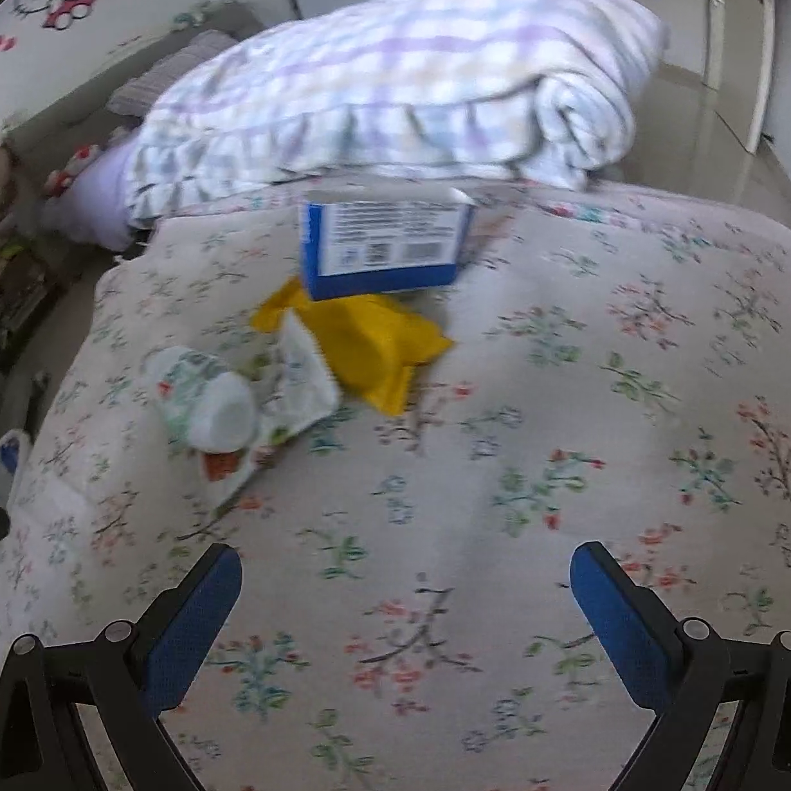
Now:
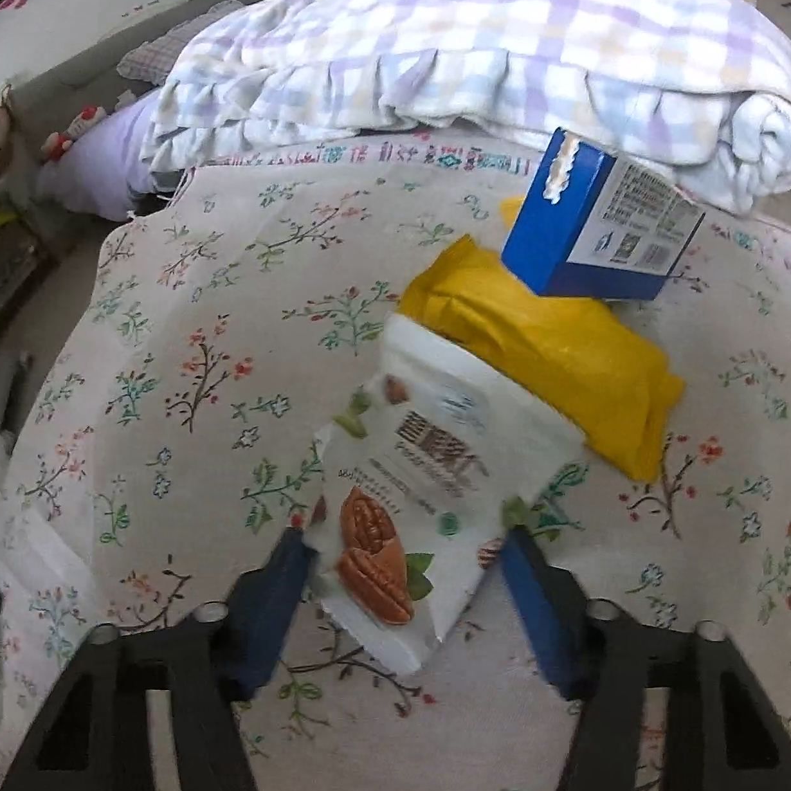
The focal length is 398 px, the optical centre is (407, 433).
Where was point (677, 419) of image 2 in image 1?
[439, 371]
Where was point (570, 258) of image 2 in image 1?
[321, 274]
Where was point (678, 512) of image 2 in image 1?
[424, 438]
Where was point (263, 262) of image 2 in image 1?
[198, 295]
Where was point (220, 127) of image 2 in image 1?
[182, 181]
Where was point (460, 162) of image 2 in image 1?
hidden
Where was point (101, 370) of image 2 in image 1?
[97, 377]
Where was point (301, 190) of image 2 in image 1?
[229, 237]
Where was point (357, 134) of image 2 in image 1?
[271, 185]
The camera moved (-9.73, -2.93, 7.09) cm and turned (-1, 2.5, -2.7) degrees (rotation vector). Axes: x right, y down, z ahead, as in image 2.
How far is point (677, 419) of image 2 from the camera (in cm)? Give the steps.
Match in image 1: (439, 371)
Lens distortion: too large to triangulate
Depth by eye ≈ 12.9 cm
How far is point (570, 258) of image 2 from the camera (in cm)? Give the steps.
Match in image 1: (321, 274)
Lens distortion: too large to triangulate
Depth by eye ≈ 10.9 cm
